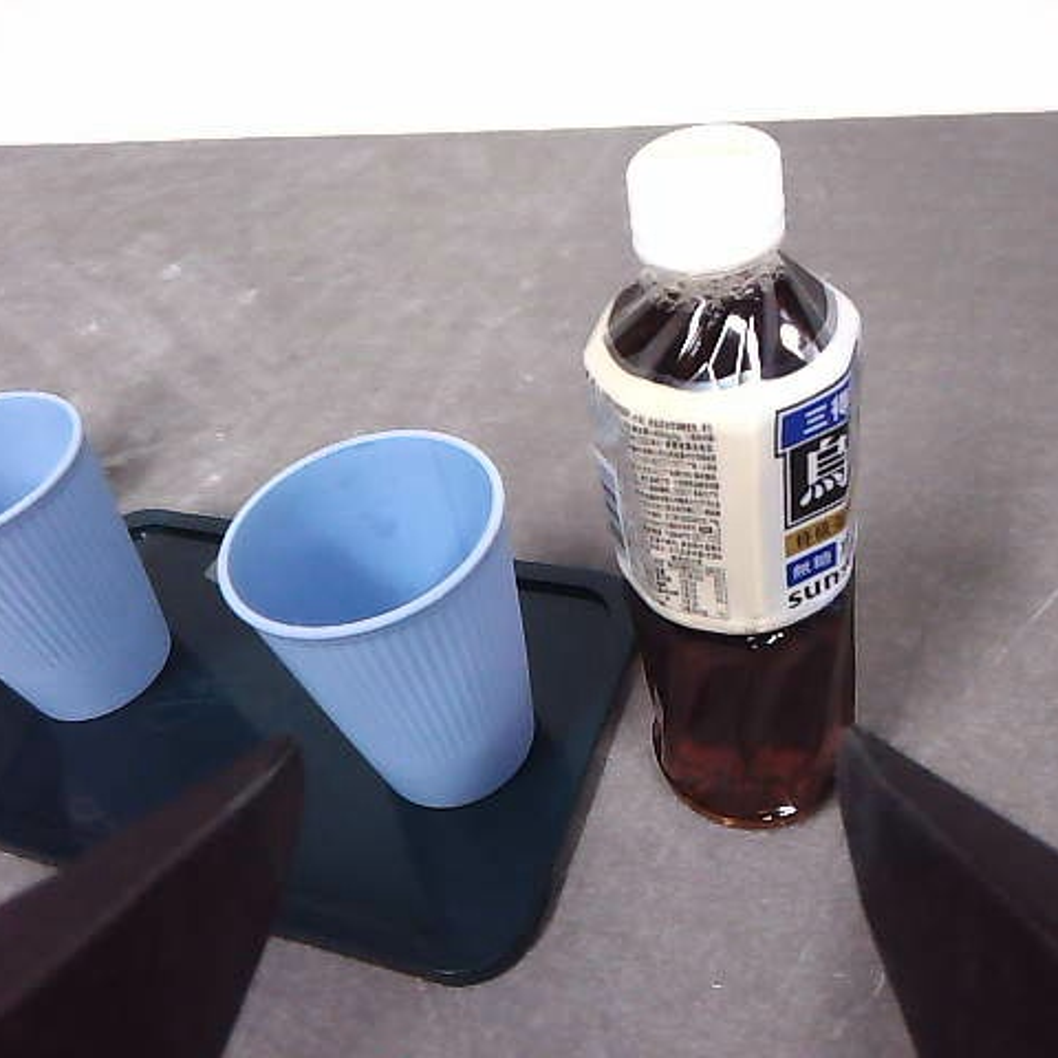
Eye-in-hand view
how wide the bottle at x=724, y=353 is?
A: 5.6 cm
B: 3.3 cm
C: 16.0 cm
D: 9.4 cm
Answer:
A
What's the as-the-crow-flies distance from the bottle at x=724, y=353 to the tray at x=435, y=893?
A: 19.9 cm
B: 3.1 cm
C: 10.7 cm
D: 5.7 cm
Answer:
A
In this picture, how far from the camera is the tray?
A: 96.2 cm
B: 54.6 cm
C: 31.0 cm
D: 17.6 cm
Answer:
C
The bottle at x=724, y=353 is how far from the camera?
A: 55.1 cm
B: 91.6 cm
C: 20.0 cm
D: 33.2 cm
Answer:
C
